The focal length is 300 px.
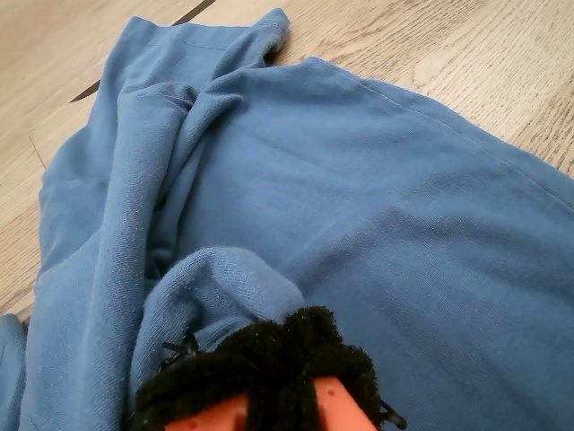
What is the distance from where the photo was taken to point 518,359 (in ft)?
0.364

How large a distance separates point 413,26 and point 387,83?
5.9 cm

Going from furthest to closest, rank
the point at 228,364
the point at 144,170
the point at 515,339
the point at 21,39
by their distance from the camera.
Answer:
the point at 21,39
the point at 144,170
the point at 515,339
the point at 228,364

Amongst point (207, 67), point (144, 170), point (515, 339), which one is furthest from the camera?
point (207, 67)

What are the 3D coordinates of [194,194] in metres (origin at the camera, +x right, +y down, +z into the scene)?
(-0.042, -0.013, 0.189)

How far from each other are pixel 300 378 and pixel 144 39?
0.298 metres

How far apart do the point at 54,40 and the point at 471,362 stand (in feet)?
1.512

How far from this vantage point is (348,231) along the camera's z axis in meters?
0.151

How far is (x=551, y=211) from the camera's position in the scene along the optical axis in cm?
12.9

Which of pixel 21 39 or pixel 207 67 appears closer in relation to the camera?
pixel 207 67

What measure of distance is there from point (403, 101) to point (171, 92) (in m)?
0.144

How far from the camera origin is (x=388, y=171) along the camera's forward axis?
0.522 ft

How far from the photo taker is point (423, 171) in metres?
0.153

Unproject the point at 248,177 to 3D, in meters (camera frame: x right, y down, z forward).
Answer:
(-0.008, -0.023, 0.183)

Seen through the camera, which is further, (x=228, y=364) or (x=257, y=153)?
(x=257, y=153)

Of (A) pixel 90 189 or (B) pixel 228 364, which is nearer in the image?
(B) pixel 228 364

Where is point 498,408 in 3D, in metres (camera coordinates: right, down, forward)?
(0.085, 0.069, 0.107)

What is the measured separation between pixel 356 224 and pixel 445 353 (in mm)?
64

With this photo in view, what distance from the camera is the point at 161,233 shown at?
171mm

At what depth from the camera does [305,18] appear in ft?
0.773

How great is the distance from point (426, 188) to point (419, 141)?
2.8 cm

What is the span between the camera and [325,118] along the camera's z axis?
185mm

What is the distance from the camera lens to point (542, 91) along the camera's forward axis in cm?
15.6
